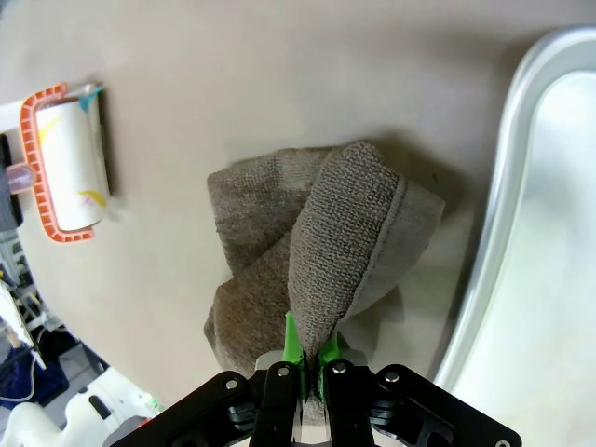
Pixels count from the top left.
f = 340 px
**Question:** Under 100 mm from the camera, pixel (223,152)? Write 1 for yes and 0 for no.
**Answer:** 0

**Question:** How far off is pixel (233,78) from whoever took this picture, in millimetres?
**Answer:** roughly 180 mm

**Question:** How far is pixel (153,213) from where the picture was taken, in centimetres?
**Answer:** roughly 26.0 cm

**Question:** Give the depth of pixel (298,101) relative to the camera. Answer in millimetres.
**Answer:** roughly 167 mm

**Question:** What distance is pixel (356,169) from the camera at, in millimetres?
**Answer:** roughly 114 mm

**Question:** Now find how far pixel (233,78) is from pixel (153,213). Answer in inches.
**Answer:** roughly 5.3 in

